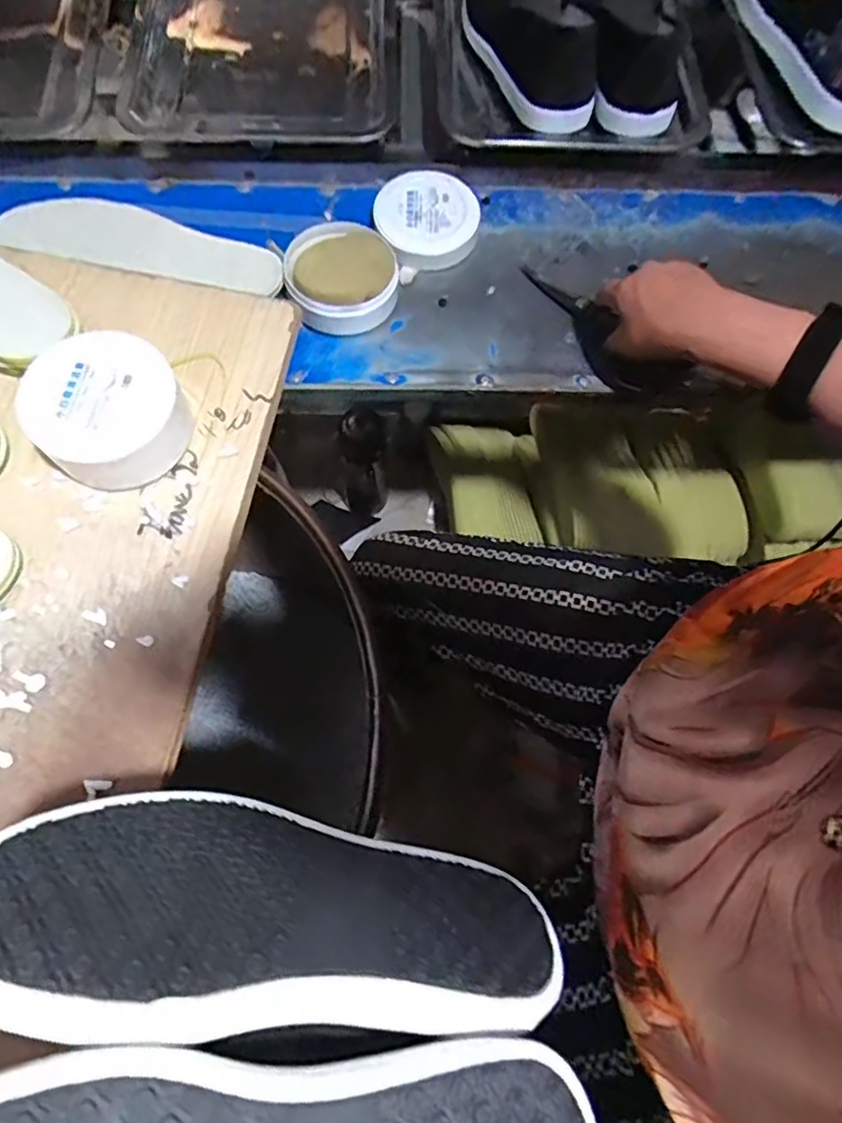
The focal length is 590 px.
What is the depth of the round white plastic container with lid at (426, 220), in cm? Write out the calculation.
Edges: (372, 220), (480, 220)
Real span ≈ 10.6 cm
Span in pixels = 480 - 372 = 108 px
Distance = focal length × real span / span in pixels = 590 × 10.6 / 108 = 57.9 cm
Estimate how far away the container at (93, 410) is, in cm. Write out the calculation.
Edges: (14, 410), (191, 411)
Real span ≈ 12.7 cm
Span in pixels = √((191 - 14)² + (411 - 410)²) = 177 px
Distance = focal length × real span / span in pixels = 590 × 12.7 / 177 = 42.3 cm
